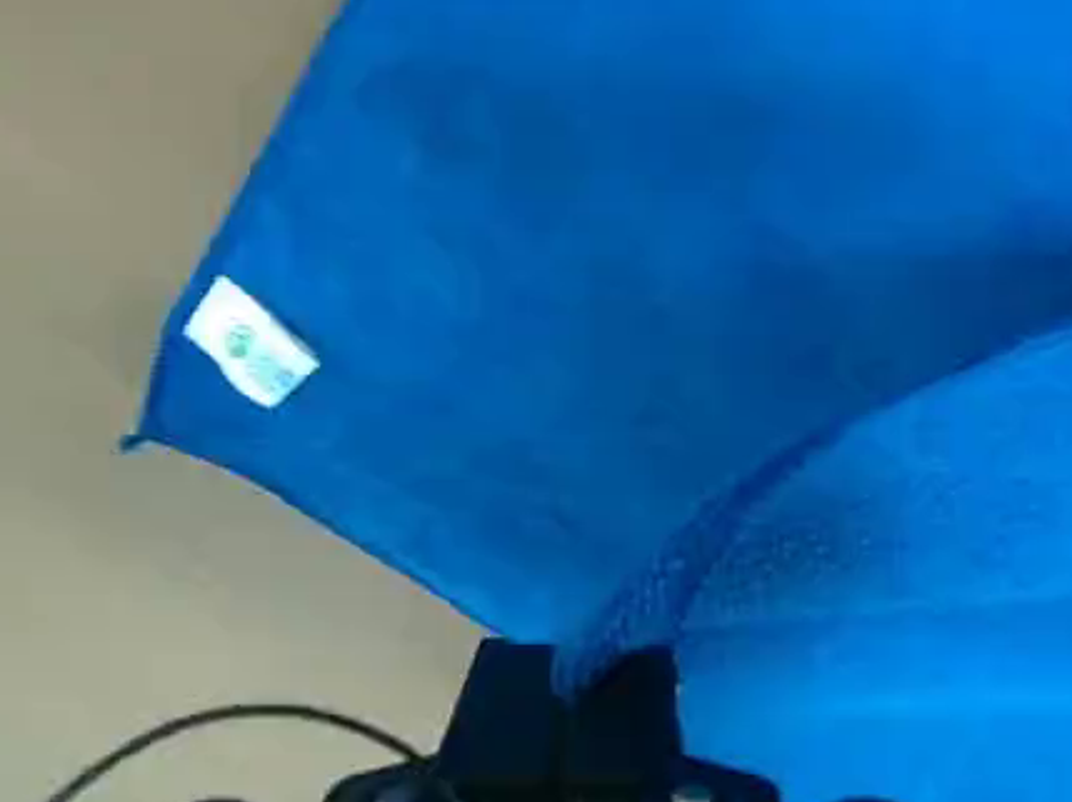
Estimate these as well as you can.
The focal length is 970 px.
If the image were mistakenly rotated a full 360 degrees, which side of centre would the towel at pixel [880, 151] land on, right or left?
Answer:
right
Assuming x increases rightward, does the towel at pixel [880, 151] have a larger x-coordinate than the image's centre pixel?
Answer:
yes
